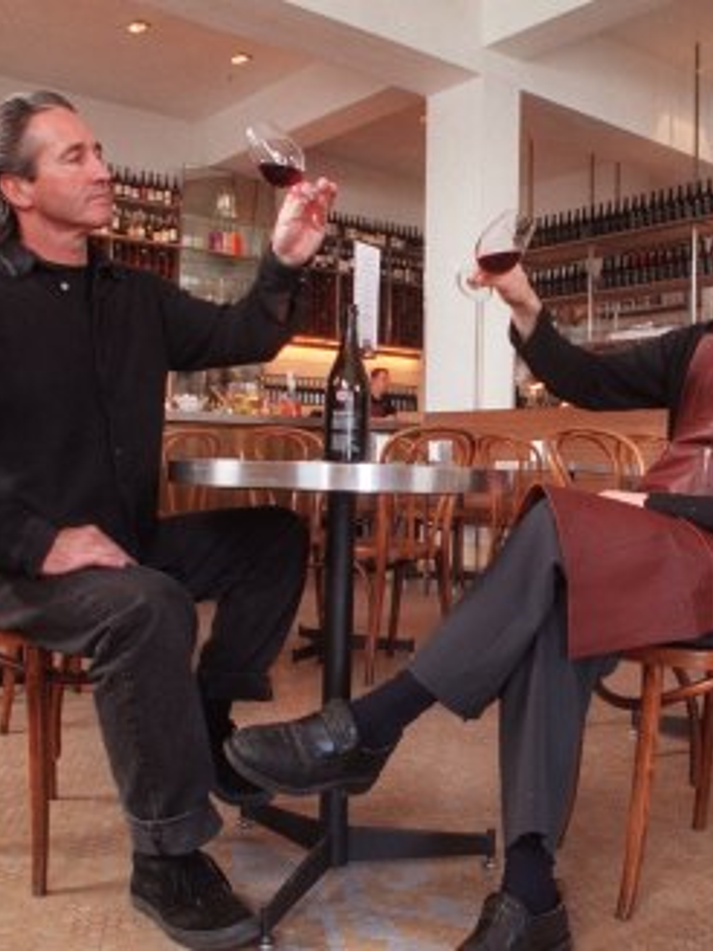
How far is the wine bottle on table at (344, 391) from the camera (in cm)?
183.3
